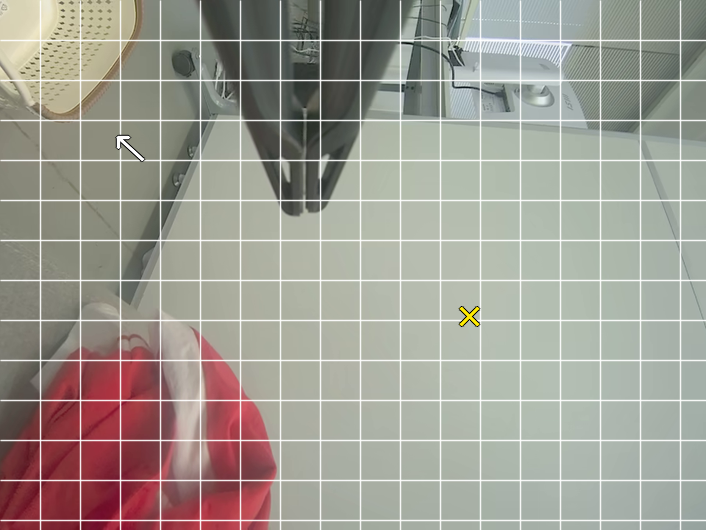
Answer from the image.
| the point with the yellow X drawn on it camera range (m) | 0.750 |
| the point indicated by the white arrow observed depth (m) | 0.682 |
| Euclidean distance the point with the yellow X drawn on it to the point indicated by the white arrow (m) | 0.792 |
